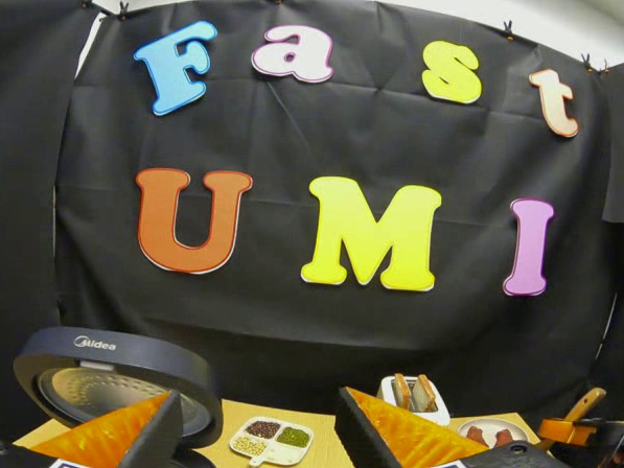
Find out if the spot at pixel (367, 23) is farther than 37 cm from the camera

yes

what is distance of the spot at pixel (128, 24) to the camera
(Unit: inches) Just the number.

30.8

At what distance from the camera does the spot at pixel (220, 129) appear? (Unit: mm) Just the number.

814

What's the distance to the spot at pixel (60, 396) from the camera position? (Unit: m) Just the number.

0.247

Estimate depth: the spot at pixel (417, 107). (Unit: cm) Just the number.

82.2

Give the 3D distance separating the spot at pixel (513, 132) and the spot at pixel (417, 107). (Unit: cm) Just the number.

30.6

